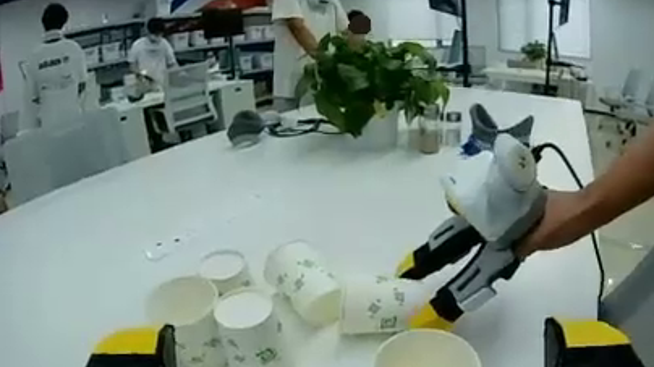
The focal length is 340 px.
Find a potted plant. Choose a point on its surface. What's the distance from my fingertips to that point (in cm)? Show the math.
Where the fingertips would meet: at (350, 297), depth ≈ 12.4 cm
Potted plant: at (361, 84), depth ≈ 76.8 cm
Forward = object depth - fingertip depth = 76.8 - 12.4 = 64.4 cm
Right of the fingertips ≈ 1.3 cm
Down from the fingertips ≈ -23.5 cm
Total distance = √(forward² + right² + down²) = √(64.4² + 1.3² + (-23.5)²) = 68.6 cm
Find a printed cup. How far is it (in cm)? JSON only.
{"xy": [379, 304], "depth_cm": 30.7}
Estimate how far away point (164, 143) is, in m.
2.858
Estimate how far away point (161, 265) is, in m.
0.444
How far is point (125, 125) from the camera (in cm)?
227.0
